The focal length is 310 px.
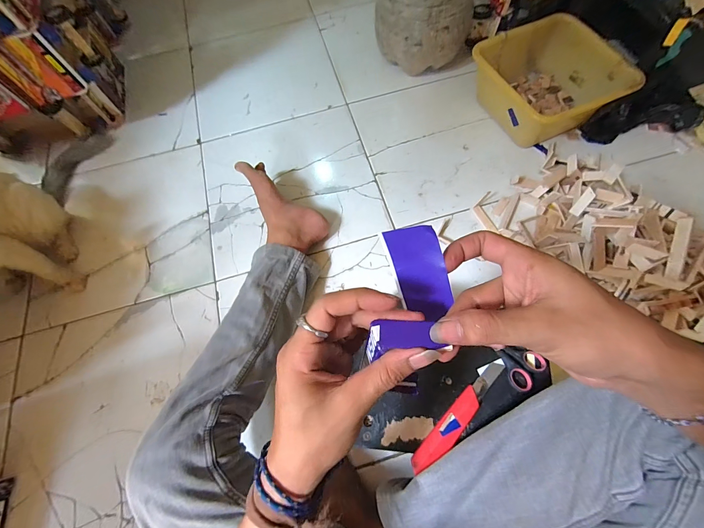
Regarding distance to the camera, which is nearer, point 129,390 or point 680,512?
point 680,512

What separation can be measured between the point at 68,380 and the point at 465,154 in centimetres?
95.4

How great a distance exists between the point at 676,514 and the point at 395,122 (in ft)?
2.557

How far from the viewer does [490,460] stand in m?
0.346

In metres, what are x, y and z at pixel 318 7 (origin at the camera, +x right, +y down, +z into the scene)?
(-0.105, -0.814, 0.974)

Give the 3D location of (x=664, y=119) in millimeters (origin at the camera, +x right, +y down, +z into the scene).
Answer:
(700, -324, 672)

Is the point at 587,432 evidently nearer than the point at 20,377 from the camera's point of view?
Yes

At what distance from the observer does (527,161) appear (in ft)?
2.293

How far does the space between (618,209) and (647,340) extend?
1.548ft

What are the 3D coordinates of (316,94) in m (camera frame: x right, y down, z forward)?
(-0.093, -0.456, 0.823)

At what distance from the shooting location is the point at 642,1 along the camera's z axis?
59.3 centimetres

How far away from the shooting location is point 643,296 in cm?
57.1

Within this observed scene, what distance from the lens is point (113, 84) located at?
2.722 ft

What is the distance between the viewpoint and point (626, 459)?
0.265 metres

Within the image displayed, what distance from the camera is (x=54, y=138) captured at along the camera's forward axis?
2.520 ft

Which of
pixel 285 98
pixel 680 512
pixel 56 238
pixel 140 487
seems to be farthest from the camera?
pixel 285 98

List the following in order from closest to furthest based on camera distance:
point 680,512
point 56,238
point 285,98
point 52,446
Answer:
point 680,512 < point 52,446 < point 56,238 < point 285,98

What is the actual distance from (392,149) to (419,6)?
0.294 meters

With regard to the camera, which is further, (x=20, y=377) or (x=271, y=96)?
(x=271, y=96)

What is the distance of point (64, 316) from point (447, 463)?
2.516 ft

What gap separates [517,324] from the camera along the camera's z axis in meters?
0.185

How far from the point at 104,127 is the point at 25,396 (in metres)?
0.637

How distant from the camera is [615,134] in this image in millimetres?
688
